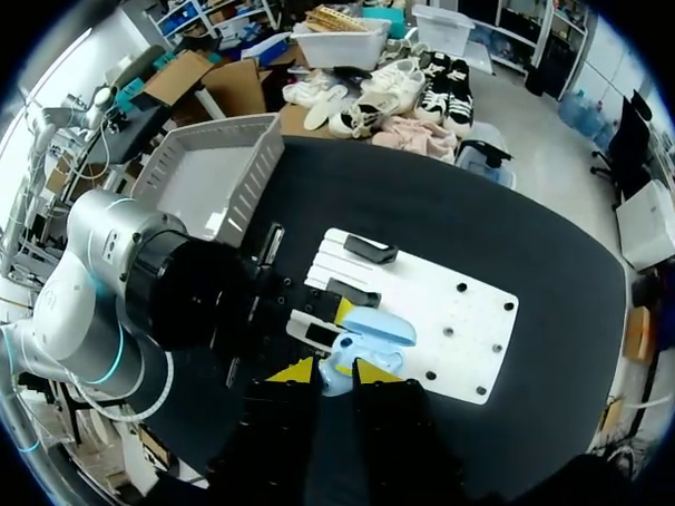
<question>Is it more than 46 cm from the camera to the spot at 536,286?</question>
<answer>No</answer>
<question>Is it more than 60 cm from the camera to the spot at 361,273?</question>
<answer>No</answer>
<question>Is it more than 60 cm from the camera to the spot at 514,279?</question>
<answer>No</answer>
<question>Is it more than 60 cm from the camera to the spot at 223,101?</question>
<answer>Yes</answer>
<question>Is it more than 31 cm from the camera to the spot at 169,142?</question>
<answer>Yes</answer>
